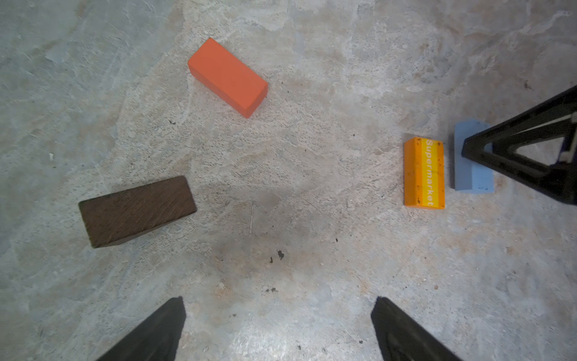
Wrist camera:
Were the orange block at pixel (227, 76) swapped with the brown block at pixel (136, 210), would the orange block at pixel (227, 76) move toward the left side of the frame? Answer in JSON.
Answer:
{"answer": "yes"}
The gripper is over the orange block at pixel (227, 76) and must go to the brown block at pixel (136, 210). Which way across the image should it move, right or left? Answer in JSON.
Answer:
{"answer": "left"}
